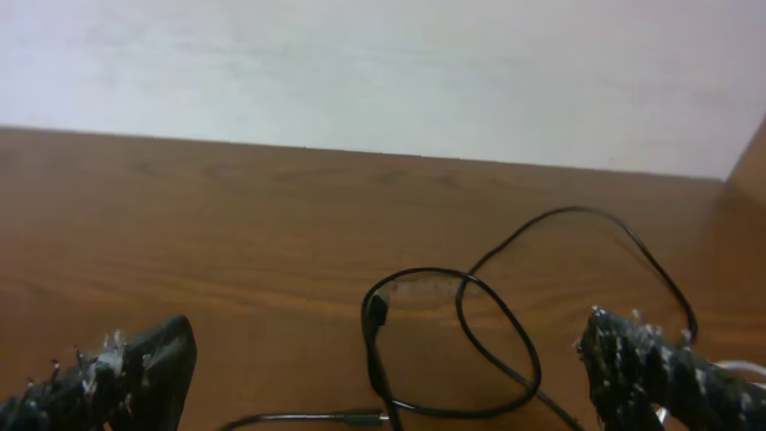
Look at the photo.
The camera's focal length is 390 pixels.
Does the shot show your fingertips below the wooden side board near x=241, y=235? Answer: Yes.
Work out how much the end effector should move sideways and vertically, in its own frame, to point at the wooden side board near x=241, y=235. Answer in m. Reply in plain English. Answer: The alignment correction needed for the wooden side board near x=241, y=235 in the end effector's frame is 0.148 m to the left and 0.119 m down.
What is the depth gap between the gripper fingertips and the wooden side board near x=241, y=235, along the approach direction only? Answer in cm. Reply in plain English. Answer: The axial distance from the jaws to the wooden side board near x=241, y=235 is 29.1 cm.
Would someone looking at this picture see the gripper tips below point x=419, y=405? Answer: No.
